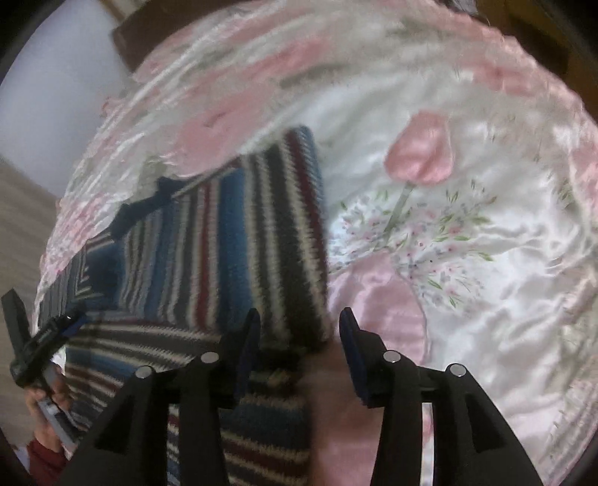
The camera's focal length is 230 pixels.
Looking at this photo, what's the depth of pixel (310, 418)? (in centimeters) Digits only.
12.1
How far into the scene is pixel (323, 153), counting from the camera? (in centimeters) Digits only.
19.9
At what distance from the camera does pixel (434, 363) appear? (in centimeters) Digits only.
10.6
